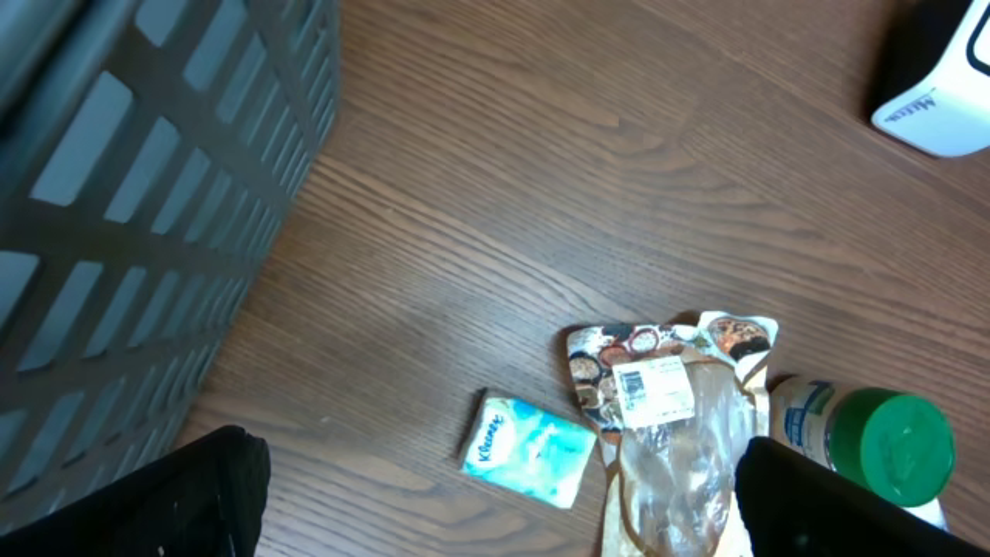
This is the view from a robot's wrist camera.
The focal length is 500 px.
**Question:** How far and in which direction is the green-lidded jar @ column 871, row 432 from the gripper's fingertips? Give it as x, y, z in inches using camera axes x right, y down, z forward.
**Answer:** (8.6, 2.2, 7.6)

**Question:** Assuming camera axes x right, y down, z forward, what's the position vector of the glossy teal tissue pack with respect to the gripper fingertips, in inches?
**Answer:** (0.8, 2.8, 8.4)

